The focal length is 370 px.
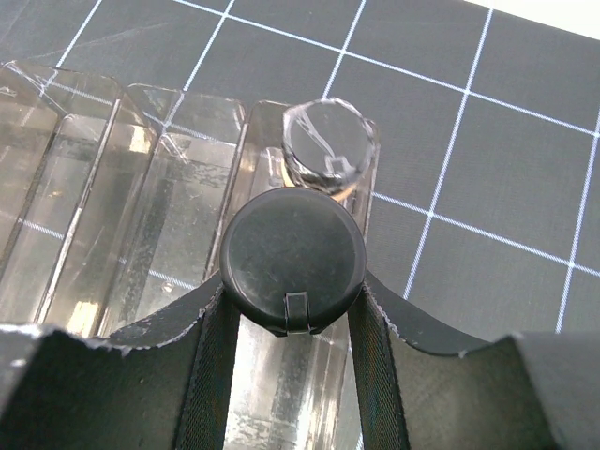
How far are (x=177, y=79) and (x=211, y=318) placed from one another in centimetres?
25.2

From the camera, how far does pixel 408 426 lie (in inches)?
2.68

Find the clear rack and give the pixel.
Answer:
(112,187)

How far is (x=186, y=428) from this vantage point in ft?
0.245

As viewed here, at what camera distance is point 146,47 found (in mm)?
296

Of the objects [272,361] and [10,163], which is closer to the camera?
[272,361]

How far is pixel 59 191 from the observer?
0.869 feet

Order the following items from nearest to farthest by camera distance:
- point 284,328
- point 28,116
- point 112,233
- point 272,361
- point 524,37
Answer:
point 284,328 → point 272,361 → point 112,233 → point 28,116 → point 524,37

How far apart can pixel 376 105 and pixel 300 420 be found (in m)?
0.231

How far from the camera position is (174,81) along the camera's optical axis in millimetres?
289

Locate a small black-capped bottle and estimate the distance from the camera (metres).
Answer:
(292,260), 0.100 metres

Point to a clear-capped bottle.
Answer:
(330, 145)

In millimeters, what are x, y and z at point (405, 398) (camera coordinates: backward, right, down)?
(-66, 19, 31)

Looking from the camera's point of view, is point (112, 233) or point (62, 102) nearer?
point (112, 233)

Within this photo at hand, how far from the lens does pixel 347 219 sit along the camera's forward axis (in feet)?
0.346

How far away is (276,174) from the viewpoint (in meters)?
0.268

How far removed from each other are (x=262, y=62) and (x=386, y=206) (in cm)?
15.2

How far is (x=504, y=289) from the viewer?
0.251 meters

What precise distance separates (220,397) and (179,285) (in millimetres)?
156

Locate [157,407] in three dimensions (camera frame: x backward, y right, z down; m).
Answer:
(-0.061, -0.024, 0.031)
